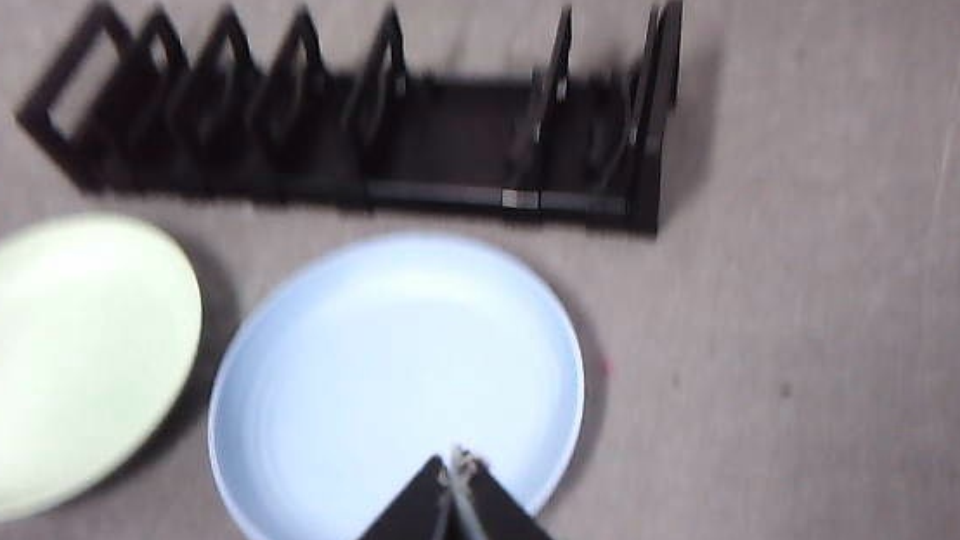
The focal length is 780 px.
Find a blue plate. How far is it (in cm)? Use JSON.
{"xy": [409, 347], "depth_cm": 44.4}
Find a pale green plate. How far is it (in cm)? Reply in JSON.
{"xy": [44, 360], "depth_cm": 48.4}
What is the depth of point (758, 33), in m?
0.513
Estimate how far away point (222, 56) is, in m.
0.562
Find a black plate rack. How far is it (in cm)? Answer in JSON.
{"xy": [553, 144], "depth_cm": 48.7}
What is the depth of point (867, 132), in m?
0.458
